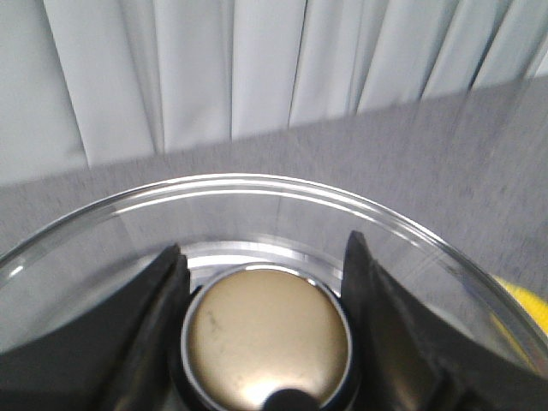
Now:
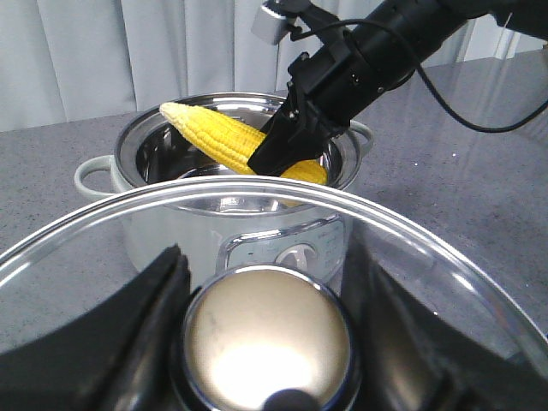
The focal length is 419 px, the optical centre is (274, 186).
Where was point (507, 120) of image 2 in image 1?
out of view
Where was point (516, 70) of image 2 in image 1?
out of view
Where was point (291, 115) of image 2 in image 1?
out of view
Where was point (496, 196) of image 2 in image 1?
out of view
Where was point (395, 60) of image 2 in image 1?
moved
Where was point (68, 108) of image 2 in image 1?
out of view
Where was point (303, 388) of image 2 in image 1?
moved
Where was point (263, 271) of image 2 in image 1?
moved
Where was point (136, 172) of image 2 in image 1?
out of view
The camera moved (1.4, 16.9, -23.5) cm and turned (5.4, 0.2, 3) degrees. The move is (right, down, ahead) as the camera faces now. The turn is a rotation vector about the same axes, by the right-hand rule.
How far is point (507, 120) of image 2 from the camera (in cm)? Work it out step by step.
Match in image 1: out of view, so can't triangulate
Depth by eye ≈ 80.9 cm
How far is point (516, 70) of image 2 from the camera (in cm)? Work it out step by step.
Match in image 1: out of view, so can't triangulate
Depth by eye ≈ 106.1 cm
